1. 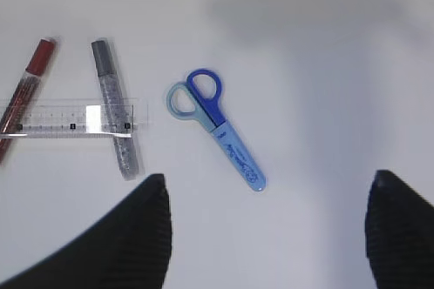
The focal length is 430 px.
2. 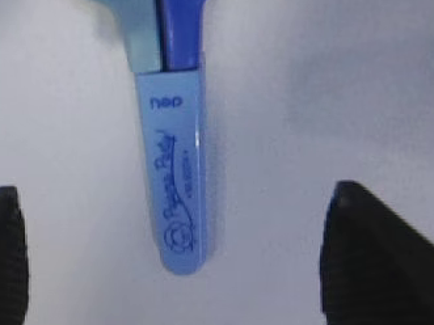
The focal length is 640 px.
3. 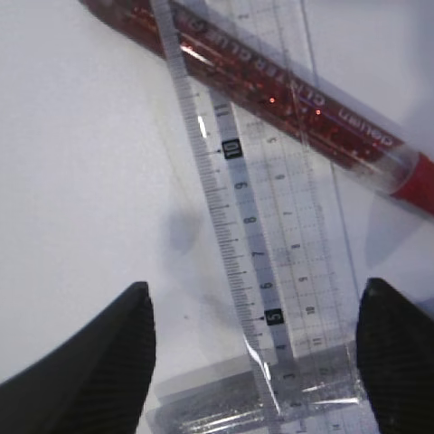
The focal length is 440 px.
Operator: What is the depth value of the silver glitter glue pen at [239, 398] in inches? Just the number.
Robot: 5.6
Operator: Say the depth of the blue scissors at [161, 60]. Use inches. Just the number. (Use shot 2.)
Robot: 6.7
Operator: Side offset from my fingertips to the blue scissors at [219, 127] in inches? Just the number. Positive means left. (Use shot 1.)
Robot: +1.5
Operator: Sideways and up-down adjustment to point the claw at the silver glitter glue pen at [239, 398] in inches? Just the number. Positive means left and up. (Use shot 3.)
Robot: +0.2, -1.7
